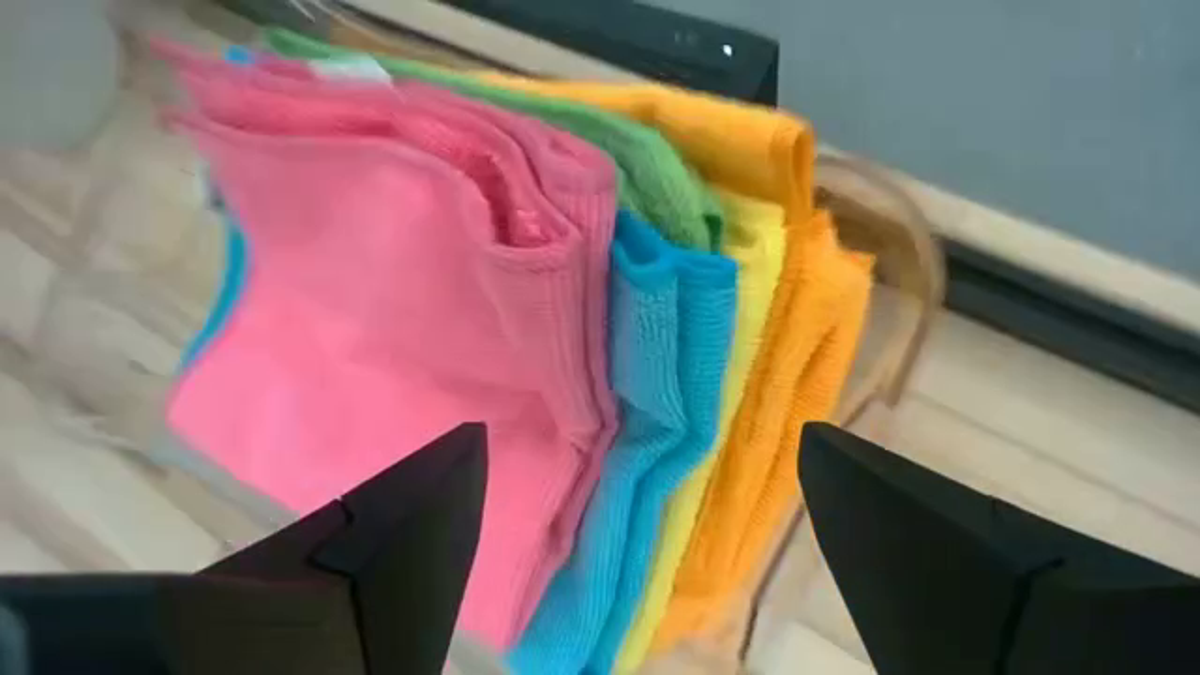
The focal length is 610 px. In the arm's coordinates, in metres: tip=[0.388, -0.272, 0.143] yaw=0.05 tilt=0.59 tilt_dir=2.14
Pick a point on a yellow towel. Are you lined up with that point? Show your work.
Yellow towel: at (752, 242)
Spot straight below the gripper: (703, 438)
Offset right in the picture ≈ 0.016 m
Offset up in the picture ≈ 0.050 m
Picture right, in the arm's axes = (cos(yaw), sin(yaw)) = (cos(0.05), sin(0.05)) = (0.999, 0.050)
Picture up, in the arm's axes = (-sin(yaw), cos(yaw)) = (-0.050, 0.999)
Move = offset right × picture right + offset up × picture up = 0.016 × (0.999, 0.050) + 0.050 × (-0.050, 0.999) = (0.013, 0.051) m
Target = tip + move = (0.388, -0.272) + (0.013, 0.051) = (0.401, -0.221) m
Distance to move = √(0.013² + 0.051²) = 0.053 m
Lined up (within 0.02 m)? 0.053 ≥ 0.02, so no
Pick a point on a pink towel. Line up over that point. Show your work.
Pink towel: at (531, 357)
Spot straight below the gripper: (703, 438)
Offset right in the picture ≈ -0.039 m
Offset up in the picture ≈ 0.021 m
Picture right, in the arm's axes = (cos(yaw), sin(yaw)) = (cos(0.05), sin(0.05)) = (0.999, 0.050)
Picture up, in the arm's axes = (-sin(yaw), cos(yaw)) = (-0.050, 0.999)
Move = offset right × picture right + offset up × picture up = -0.039 × (0.999, 0.050) + 0.021 × (-0.050, 0.999) = (-0.040, 0.019) m
Target = tip + move = (0.388, -0.272) + (-0.040, 0.019) = (0.348, -0.253) m
Distance to move = √((-0.040)² + 0.019²) = 0.044 m
Lined up to begin with (within 0.02 m)? 0.044 ≥ 0.02, so no
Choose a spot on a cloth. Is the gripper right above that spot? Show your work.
Cloth: at (672, 289)
Spot straight below the gripper: (703, 438)
Offset right in the picture ≈ -0.002 m
Offset up in the picture ≈ 0.035 m
Picture right, in the arm's axes = (cos(yaw), sin(yaw)) = (cos(0.05), sin(0.05)) = (0.999, 0.050)
Picture up, in the arm's axes = (-sin(yaw), cos(yaw)) = (-0.050, 0.999)
Move = offset right × picture right + offset up × picture up = -0.002 × (0.999, 0.050) + 0.035 × (-0.050, 0.999) = (-0.004, 0.035) m
Target = tip + move = (0.388, -0.272) + (-0.004, 0.035) = (0.384, -0.237) m
Distance to move = √((-0.004)² + 0.035²) = 0.035 m
Lined up (within 0.02 m)? 0.035 ≥ 0.02, so no
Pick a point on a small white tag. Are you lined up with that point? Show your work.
Small white tag: at (357, 66)
Spot straight below the gripper: (703, 438)
Offset right in the picture ≈ -0.092 m
Offset up in the picture ≈ 0.107 m
Picture right, in the arm's axes = (cos(yaw), sin(yaw)) = (cos(0.05), sin(0.05)) = (0.999, 0.050)
Picture up, in the arm's axes = (-sin(yaw), cos(yaw)) = (-0.050, 0.999)
Move = offset right × picture right + offset up × picture up = -0.092 × (0.999, 0.050) + 0.107 × (-0.050, 0.999) = (-0.097, 0.102) m
Target = tip + move = (0.388, -0.272) + (-0.097, 0.102) = (0.291, -0.170) m
Distance to move = √((-0.097)² + 0.102²) = 0.141 m
Lined up (within 0.02 m)? 0.141 ≥ 0.02, so no
